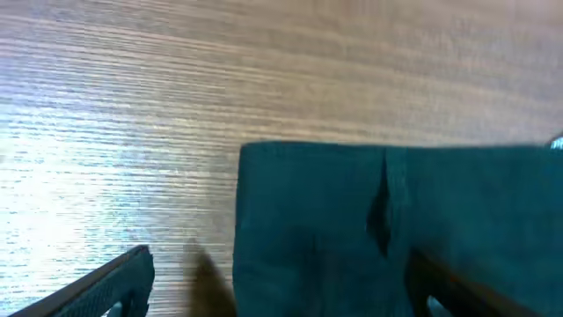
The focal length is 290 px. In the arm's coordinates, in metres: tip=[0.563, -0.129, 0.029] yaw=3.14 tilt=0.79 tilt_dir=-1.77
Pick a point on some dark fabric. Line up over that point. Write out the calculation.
Dark fabric: pixel (473, 206)
Spot straight below the gripper: (263, 257)
Error right in the picture ~ 0.121 m
Error up in the picture ~ 0.028 m
Picture right, in the arm's axes = (cos(yaw), sin(yaw)) = (cos(3.14), sin(3.14)) = (-1.000, 0.002)
Picture up, in the arm's axes = (-sin(yaw), cos(yaw)) = (-0.002, -1.000)
Move = error right * picture right + error up * picture up = 0.121 * (-1.000, 0.002) + 0.028 * (-0.002, -1.000) = (-0.121, -0.028) m
New position = tip + move = (0.563, -0.129) + (-0.121, -0.028) = (0.442, -0.157) m
Length of the move = sqrt((-0.121)**2 + (-0.028)**2) = 0.124 m
Lined up to begin with (within 0.02 m)? 0.124 >= 0.02, so no
